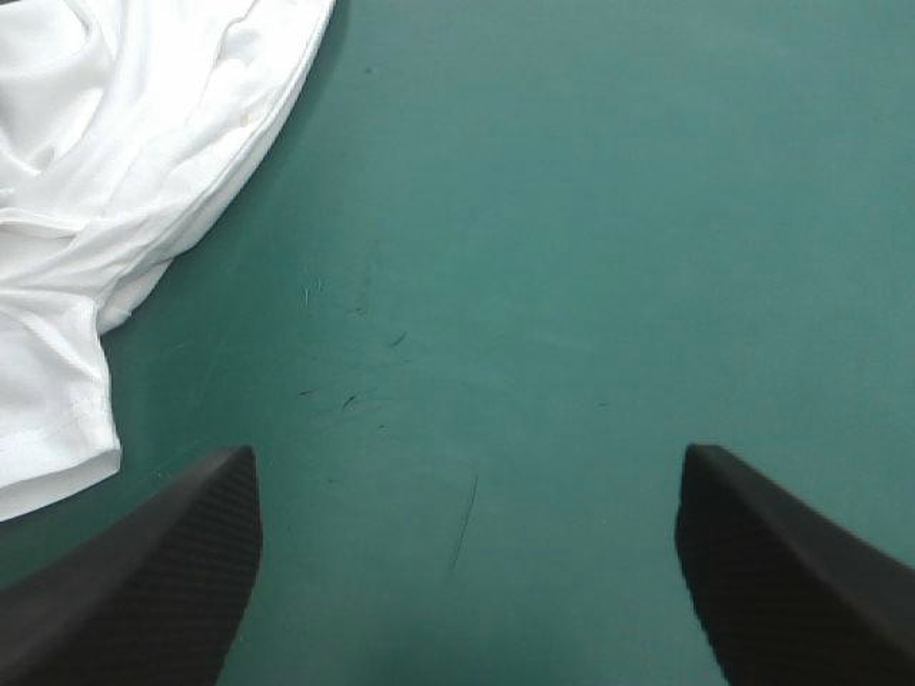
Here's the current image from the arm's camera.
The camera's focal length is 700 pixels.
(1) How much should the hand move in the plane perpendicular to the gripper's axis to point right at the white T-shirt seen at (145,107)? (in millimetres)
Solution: Shift it 155 mm to the left and 42 mm up.
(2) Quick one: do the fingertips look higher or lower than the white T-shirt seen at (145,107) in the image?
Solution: The fingertips are lower in the image.
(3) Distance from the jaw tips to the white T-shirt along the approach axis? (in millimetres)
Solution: Looks like 258 mm.
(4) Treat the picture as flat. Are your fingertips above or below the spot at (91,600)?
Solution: In the picture, the fingertips are above the spot at (91,600).
